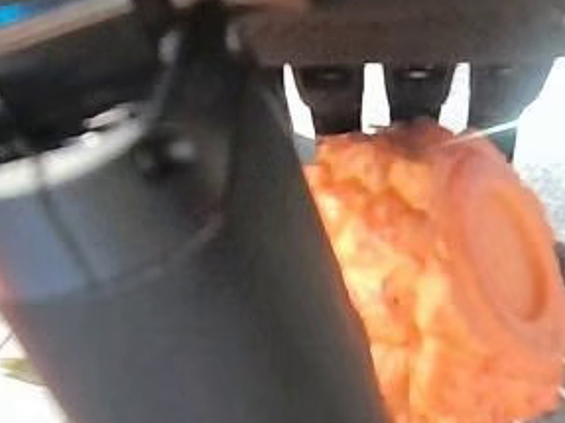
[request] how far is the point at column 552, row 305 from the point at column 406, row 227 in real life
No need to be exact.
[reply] 4 cm or so.
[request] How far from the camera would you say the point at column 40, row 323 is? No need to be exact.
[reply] I'd say 5 cm.
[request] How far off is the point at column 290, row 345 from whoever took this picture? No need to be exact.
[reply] About 6 cm from the camera.
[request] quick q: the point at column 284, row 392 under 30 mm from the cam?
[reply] No
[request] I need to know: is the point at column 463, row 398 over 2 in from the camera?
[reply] Yes
